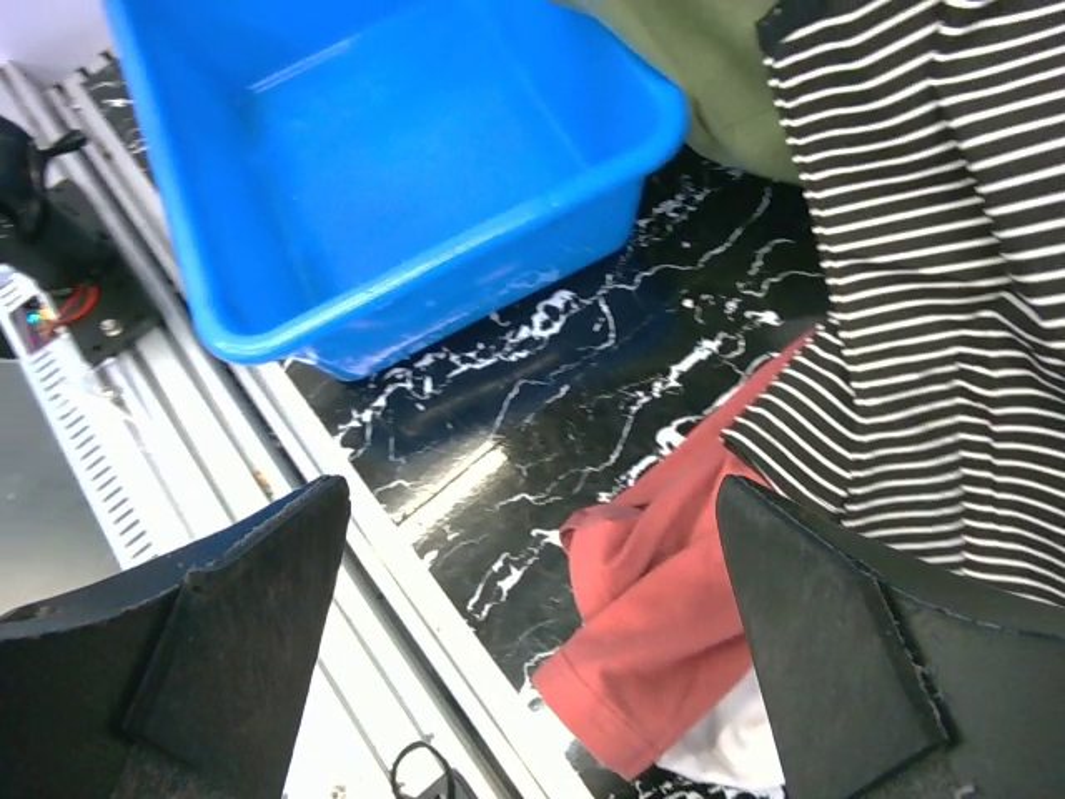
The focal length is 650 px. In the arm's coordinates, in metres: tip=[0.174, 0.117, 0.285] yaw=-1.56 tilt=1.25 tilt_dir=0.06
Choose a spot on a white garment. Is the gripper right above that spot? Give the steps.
White garment: at (729, 749)
Where the gripper would land: (599, 593)
Offset right in the image ≈ 0.067 m
Offset up in the image ≈ -0.082 m
Image right, in the arm's axes = (cos(yaw), sin(yaw)) = (cos(-1.56), sin(-1.56)) = (0.011, -1.000)
Image up, in the arm's axes = (-sin(yaw), cos(yaw)) = (1.000, 0.011)
Move = offset right * image right + offset up * image up = 0.067 * (0.011, -1.000) + (-0.082) * (1.000, 0.011) = (-0.081, -0.068) m
New position = tip + move = (0.174, 0.117) + (-0.081, -0.068) = (0.093, 0.049) m
Distance to move = sqrt((-0.081)^2 + (-0.068)^2) = 0.106 m
Lined up (within 0.02 m)? 0.106 >= 0.02, so no
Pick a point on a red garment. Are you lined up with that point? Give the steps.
Red garment: at (659, 650)
Where the gripper would land: (599, 593)
Offset right in the image ≈ 0.032 m
Offset up in the image ≈ -0.030 m
Image right, in the arm's axes = (cos(yaw), sin(yaw)) = (cos(-1.56), sin(-1.56)) = (0.011, -1.000)
Image up, in the arm's axes = (-sin(yaw), cos(yaw)) = (1.000, 0.011)
Move = offset right * image right + offset up * image up = 0.032 * (0.011, -1.000) + (-0.030) * (1.000, 0.011) = (-0.030, -0.032) m
New position = tip + move = (0.174, 0.117) + (-0.030, -0.032) = (0.144, 0.085) m
Distance to move = sqrt((-0.030)^2 + (-0.032)^2) = 0.044 m
Lined up (within 0.02 m)? 0.044 >= 0.02, so no
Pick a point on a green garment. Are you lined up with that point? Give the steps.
Green garment: at (701, 42)
Where the gripper would land: (599, 593)
Offset right in the image ≈ 0.072 m
Offset up in the image ≈ 0.265 m
Image right, in the arm's axes = (cos(yaw), sin(yaw)) = (cos(-1.56), sin(-1.56)) = (0.011, -1.000)
Image up, in the arm's axes = (-sin(yaw), cos(yaw)) = (1.000, 0.011)
Move = offset right * image right + offset up * image up = 0.072 * (0.011, -1.000) + 0.265 * (1.000, 0.011) = (0.266, -0.069) m
New position = tip + move = (0.174, 0.117) + (0.266, -0.069) = (0.440, 0.048) m
Distance to move = sqrt(0.266^2 + (-0.069)^2) = 0.275 m
Lined up (within 0.02 m)? 0.275 >= 0.02, so no
